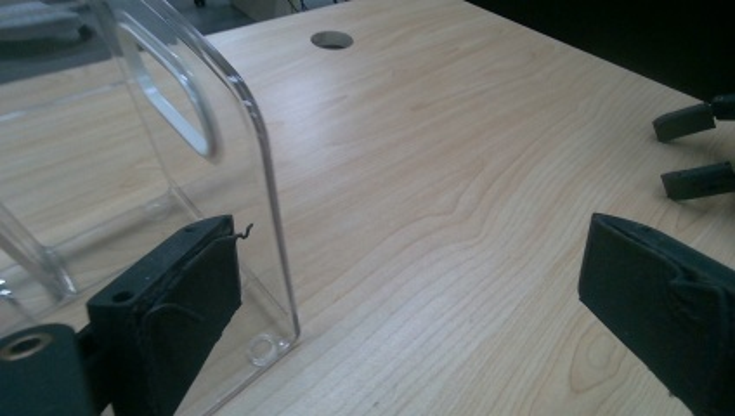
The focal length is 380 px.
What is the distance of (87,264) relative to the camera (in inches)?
8.59

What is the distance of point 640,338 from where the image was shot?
0.075 metres

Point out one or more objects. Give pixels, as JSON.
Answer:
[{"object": "clear acrylic rack", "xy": [260, 200]}]

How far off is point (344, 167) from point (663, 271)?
9.34 inches

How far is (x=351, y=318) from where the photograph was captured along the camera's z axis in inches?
8.21

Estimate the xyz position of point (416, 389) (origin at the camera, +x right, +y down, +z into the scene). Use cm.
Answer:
(2.4, 9.0, 18.6)

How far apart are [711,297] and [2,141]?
401mm

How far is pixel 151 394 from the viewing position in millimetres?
60

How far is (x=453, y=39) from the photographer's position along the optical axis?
0.463 metres

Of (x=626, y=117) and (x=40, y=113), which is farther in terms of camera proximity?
(x=626, y=117)

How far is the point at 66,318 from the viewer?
0.195m

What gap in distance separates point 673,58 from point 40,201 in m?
0.839

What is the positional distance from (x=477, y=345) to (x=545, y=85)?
31.6cm

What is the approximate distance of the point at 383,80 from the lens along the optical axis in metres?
0.383

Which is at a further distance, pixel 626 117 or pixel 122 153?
pixel 626 117

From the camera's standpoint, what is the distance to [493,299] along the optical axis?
22.3cm

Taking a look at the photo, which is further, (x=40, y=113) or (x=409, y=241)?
(x=40, y=113)

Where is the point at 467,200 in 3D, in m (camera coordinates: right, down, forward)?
(0.073, -0.006, 0.278)
